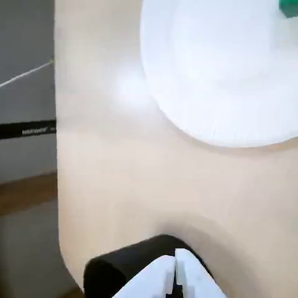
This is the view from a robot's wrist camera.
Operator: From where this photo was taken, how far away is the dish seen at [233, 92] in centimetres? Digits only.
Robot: 16.1
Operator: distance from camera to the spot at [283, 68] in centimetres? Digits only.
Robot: 14.1
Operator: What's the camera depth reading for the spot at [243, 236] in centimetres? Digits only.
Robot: 17.6
